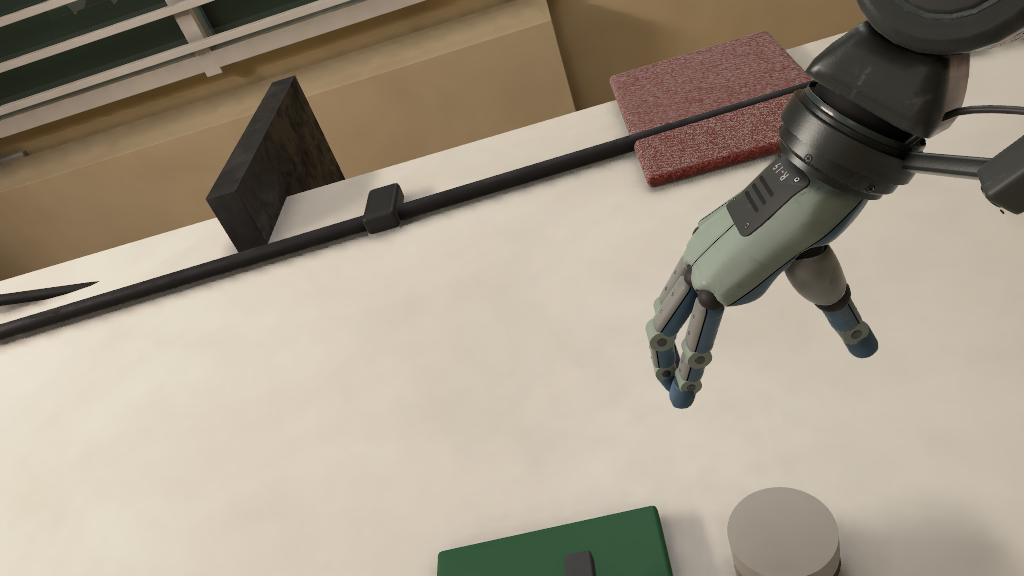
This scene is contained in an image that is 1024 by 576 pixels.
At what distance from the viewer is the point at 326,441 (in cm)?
79.2

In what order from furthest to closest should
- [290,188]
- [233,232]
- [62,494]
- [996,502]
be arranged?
[290,188] > [233,232] > [62,494] > [996,502]

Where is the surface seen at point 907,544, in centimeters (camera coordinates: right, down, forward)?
(27.3, 17.7, 53.3)

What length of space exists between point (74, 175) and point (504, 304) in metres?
2.431

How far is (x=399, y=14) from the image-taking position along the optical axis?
2.781 meters

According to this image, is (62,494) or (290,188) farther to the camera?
(290,188)

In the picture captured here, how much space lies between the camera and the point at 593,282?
0.870 m

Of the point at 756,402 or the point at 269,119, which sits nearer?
the point at 756,402

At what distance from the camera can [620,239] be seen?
92.1cm

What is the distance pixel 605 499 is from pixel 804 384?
0.660ft

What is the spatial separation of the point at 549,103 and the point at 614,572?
2.233 meters

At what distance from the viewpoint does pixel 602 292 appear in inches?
33.52

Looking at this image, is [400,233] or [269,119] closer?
[400,233]

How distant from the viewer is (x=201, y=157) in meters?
2.702

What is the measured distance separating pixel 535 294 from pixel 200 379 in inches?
16.86

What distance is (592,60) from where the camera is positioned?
2.907 meters

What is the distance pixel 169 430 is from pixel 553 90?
6.504 ft

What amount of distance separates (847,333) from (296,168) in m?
1.152

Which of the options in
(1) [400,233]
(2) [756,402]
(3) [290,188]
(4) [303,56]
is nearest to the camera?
(2) [756,402]

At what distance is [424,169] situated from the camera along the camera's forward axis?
4.041 ft

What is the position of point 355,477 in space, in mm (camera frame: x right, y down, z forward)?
(-150, 182, 740)

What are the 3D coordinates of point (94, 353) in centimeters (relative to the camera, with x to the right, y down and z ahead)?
(-58.3, 9.1, 107.8)

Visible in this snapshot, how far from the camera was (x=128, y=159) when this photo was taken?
2.696m
